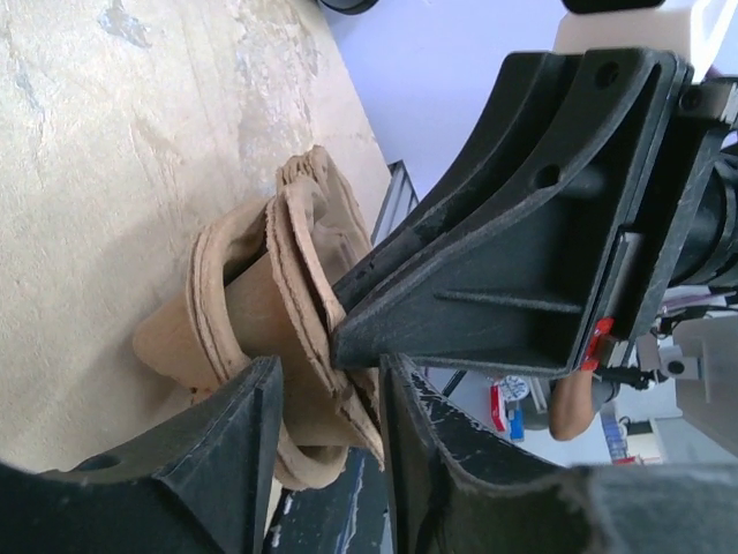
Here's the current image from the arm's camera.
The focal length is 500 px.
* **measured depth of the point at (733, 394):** 66.0 centimetres
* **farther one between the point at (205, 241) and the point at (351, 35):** The point at (351, 35)
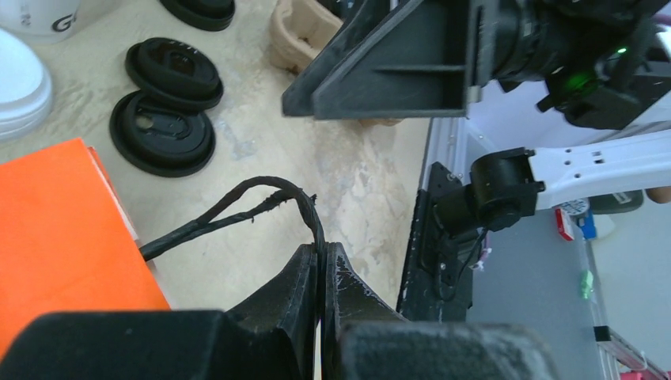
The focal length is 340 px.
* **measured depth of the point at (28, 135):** 25.2 centimetres
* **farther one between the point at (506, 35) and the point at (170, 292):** The point at (170, 292)
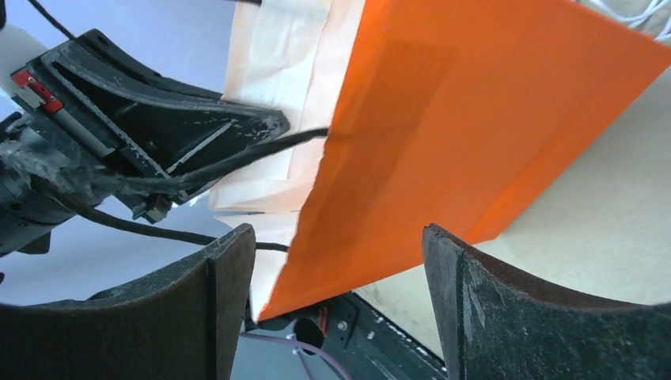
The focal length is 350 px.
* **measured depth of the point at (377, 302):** 49.7 centimetres
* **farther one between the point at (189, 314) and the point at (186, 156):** The point at (186, 156)
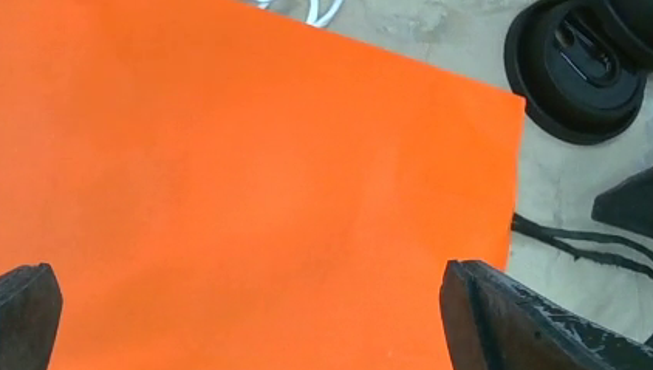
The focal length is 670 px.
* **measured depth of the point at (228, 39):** 30.2 centimetres
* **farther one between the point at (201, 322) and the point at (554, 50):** The point at (554, 50)
